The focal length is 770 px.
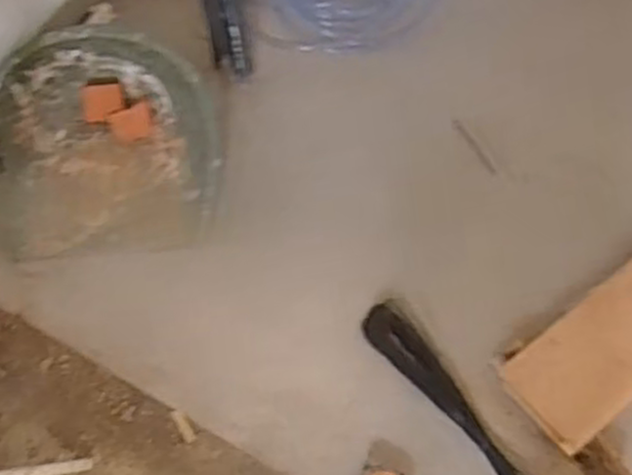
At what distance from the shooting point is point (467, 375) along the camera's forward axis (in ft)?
4.470

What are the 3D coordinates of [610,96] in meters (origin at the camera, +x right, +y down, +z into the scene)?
(0.593, -0.280, 1.726)

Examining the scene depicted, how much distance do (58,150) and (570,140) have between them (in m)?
1.032

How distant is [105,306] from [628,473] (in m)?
0.927

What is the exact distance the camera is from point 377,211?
4.880ft

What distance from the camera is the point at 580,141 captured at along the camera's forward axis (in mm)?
1682

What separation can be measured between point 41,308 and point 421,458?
721 millimetres

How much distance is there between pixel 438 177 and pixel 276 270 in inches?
14.58

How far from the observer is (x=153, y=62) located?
1473 millimetres

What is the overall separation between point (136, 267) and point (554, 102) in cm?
91.4

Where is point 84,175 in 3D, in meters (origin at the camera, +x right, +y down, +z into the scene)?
(-0.454, -0.121, 1.475)

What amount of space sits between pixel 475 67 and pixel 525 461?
0.835 m

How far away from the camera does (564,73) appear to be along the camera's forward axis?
173.0 centimetres

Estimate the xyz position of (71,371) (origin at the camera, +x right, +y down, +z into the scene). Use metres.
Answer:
(-0.432, 0.237, 1.297)

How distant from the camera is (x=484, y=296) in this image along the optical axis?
153.8 cm

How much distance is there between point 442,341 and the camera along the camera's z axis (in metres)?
1.419

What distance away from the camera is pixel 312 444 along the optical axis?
1.246 meters

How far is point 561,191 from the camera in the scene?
166.0 centimetres
